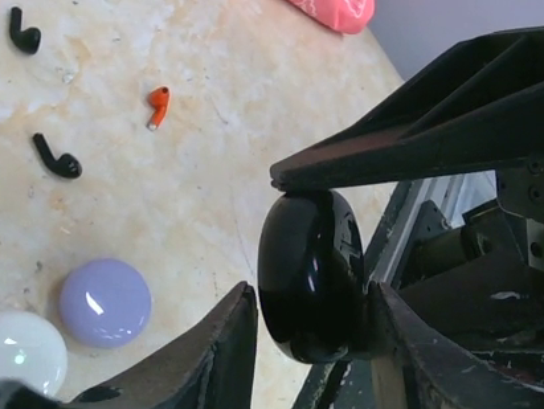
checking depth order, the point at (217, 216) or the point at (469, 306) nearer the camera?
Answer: point at (469, 306)
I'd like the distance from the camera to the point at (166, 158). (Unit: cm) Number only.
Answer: 37.1
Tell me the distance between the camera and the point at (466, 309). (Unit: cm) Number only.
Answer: 14.6
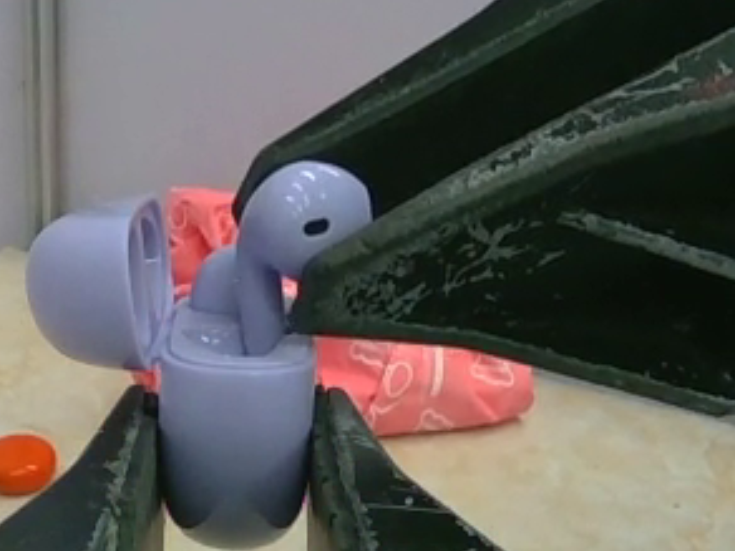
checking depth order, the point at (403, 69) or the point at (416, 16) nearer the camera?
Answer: point at (403, 69)
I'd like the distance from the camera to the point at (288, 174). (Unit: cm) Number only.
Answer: 12.4
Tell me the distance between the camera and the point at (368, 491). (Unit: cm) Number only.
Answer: 10.1
